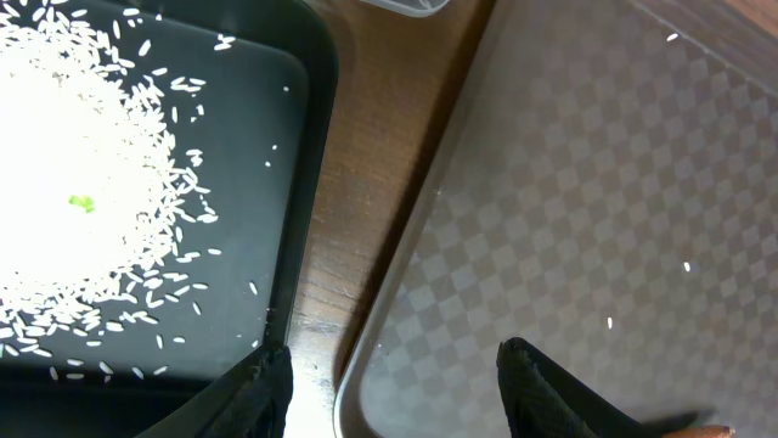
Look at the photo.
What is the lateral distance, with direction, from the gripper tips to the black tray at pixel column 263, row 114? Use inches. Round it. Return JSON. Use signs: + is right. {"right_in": -2}
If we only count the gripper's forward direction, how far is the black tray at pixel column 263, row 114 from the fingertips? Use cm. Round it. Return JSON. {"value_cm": 11}
